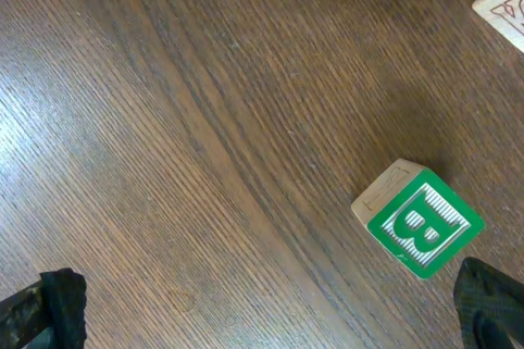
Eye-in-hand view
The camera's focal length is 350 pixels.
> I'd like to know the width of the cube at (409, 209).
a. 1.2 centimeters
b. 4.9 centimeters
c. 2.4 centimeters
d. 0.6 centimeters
b.
